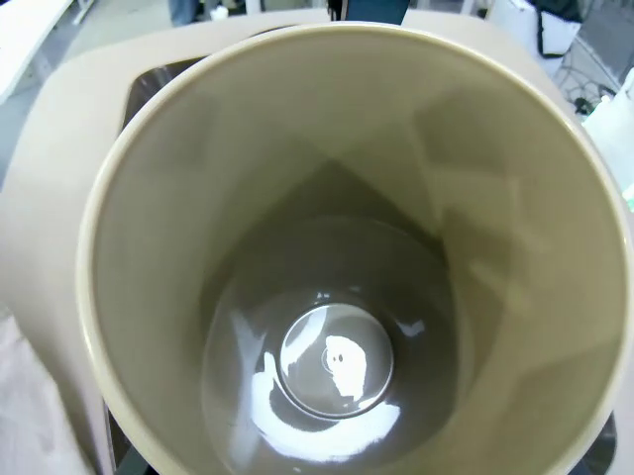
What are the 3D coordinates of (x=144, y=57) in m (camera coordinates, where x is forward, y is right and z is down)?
(0.318, -0.184, -0.198)

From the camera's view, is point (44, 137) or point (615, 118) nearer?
point (44, 137)

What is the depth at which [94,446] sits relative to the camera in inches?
6.31

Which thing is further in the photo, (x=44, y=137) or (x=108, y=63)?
(x=108, y=63)

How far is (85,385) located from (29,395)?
52mm

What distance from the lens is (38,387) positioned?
6.74 inches

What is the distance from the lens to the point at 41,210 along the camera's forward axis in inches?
9.08

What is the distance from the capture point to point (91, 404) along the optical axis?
17.2 cm

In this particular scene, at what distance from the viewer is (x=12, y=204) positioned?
23.3 centimetres

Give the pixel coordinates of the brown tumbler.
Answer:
(199, 198)

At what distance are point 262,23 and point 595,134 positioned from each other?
502mm

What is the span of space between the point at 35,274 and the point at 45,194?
7.4cm

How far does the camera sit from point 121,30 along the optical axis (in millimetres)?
1962

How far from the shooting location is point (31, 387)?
17.0 centimetres

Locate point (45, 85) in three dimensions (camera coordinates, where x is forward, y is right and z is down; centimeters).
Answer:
(30.8, -32.1, -18.7)

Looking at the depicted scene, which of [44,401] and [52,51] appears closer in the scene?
[44,401]

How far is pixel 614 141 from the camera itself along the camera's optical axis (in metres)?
0.378

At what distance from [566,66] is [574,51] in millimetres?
280
